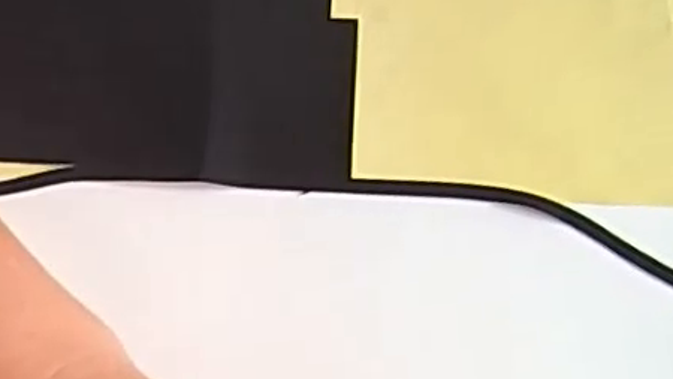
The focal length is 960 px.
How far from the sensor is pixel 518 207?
318 millimetres

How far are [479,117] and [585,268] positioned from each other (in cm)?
6.2

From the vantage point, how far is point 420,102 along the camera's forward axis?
329 millimetres

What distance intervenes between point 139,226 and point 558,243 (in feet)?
0.454

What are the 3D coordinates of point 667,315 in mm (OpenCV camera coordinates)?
(108, 41, 311)

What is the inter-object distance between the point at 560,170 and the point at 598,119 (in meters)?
0.024

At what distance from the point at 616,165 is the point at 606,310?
4.9cm

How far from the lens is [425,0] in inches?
13.63

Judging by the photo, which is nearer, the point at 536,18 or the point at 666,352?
the point at 666,352

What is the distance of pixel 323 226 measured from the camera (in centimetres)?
31.8

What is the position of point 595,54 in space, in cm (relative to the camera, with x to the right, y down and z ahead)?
(9.1, -4.7, 33.8)

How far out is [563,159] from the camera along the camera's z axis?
0.322 metres

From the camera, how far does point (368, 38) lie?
0.342 metres

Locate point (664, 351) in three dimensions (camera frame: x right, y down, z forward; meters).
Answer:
(0.107, 0.052, 0.311)

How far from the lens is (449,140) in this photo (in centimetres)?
32.3

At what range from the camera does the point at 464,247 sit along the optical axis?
316 millimetres

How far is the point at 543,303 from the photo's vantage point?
1.034 ft

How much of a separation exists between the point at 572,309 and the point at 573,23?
102mm

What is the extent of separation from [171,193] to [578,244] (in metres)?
0.135
